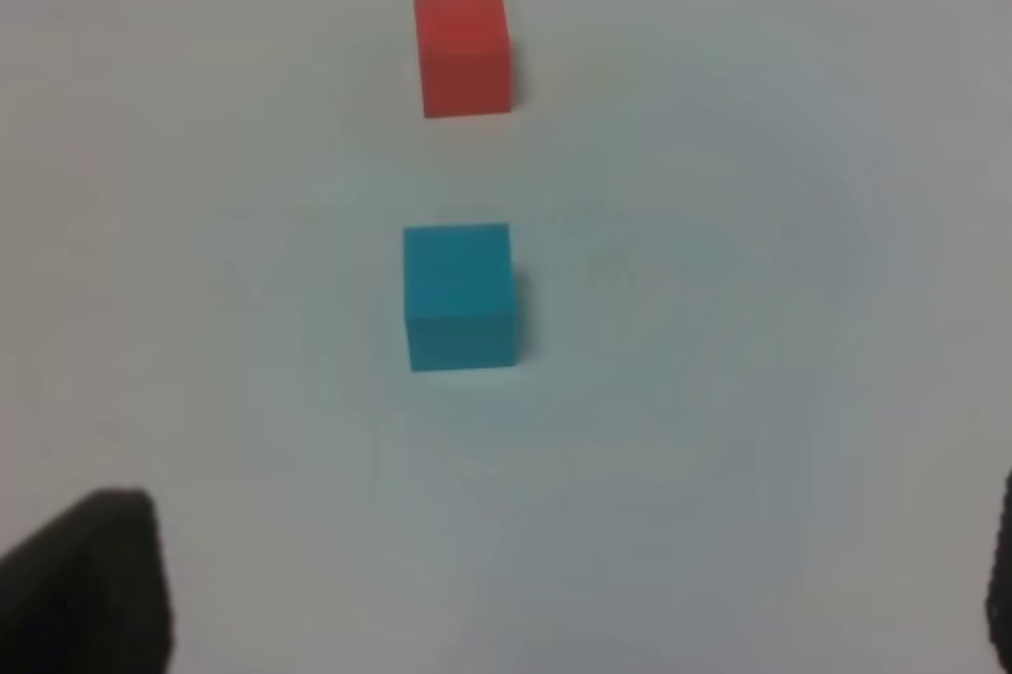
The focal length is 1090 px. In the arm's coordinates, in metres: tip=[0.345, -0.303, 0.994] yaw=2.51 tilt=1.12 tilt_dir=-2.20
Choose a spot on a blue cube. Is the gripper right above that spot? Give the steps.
Blue cube: pixel (458, 294)
Going straight down, the gripper lands: below the picture
Error right in the picture ≈ -0.021 m
Error up in the picture ≈ 0.198 m
Picture right, in the arm's axes = (cos(yaw), sin(yaw)) = (cos(2.51), sin(2.51)) = (-0.807, 0.590)
Picture up, in the arm's axes = (-sin(yaw), cos(yaw)) = (-0.590, -0.807)
Move = error right × picture right + error up × picture up = -0.021 × (-0.807, 0.590) + 0.198 × (-0.590, -0.807) = (-0.100, -0.172) m
Target = tip + move = (0.345, -0.303) + (-0.100, -0.172) = (0.245, -0.475) m
Length of the move = √((-0.100)² + (-0.172)²) = 0.199 m
Lined up (within 0.02 m)? 0.199 ≥ 0.02, so no
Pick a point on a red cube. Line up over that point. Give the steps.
Red cube: pixel (465, 50)
Going straight down, the gripper lands: below the picture
Error right in the picture ≈ -0.021 m
Error up in the picture ≈ 0.333 m
Picture right, in the arm's axes = (cos(yaw), sin(yaw)) = (cos(2.51), sin(2.51)) = (-0.807, 0.590)
Picture up, in the arm's axes = (-sin(yaw), cos(yaw)) = (-0.590, -0.807)
Move = error right × picture right + error up × picture up = -0.021 × (-0.807, 0.590) + 0.333 × (-0.590, -0.807) = (-0.180, -0.281) m
Target = tip + move = (0.345, -0.303) + (-0.180, -0.281) = (0.165, -0.584) m
Length of the move = √((-0.180)² + (-0.281)²) = 0.334 m
Lined up already (within 0.02 m)? 0.334 ≥ 0.02, so no
